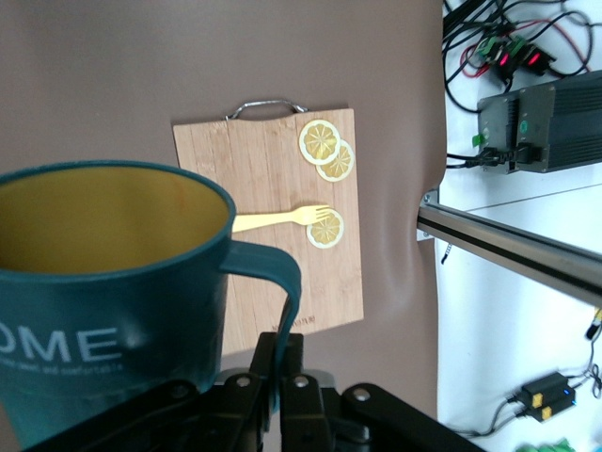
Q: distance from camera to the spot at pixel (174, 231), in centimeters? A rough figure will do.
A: 15 cm
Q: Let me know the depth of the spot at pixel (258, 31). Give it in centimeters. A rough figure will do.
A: 45 cm
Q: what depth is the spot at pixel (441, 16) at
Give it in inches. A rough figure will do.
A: 21 in
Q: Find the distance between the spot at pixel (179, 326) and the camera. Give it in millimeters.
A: 103 mm
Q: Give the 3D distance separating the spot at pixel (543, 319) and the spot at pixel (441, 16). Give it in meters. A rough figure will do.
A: 0.64 m
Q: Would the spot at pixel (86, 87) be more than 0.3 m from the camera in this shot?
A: yep
